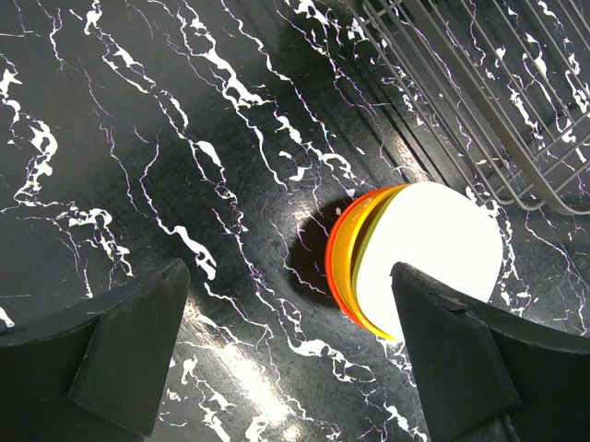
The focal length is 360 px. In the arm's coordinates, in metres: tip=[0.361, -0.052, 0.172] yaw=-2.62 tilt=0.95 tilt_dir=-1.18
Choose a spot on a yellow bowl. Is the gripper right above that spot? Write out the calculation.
Yellow bowl: pixel (355, 225)
Spot straight below the gripper: (257, 260)
Gap right in the image ~ 0.055 m
Gap up in the image ~ 0.026 m
Image right, in the arm's axes = (cos(yaw), sin(yaw)) = (cos(-2.62), sin(-2.62)) = (-0.867, -0.498)
Image up, in the arm's axes = (-sin(yaw), cos(yaw)) = (0.498, -0.867)
Move = gap right * image right + gap up * image up = 0.055 * (-0.867, -0.498) + 0.026 * (0.498, -0.867) = (-0.035, -0.050) m
Goal = tip + move = (0.361, -0.052) + (-0.035, -0.050) = (0.326, -0.102) m
Distance to move = sqrt((-0.035)**2 + (-0.050)**2) = 0.061 m
Lined up (within 0.02 m)? 0.061 >= 0.02, so no
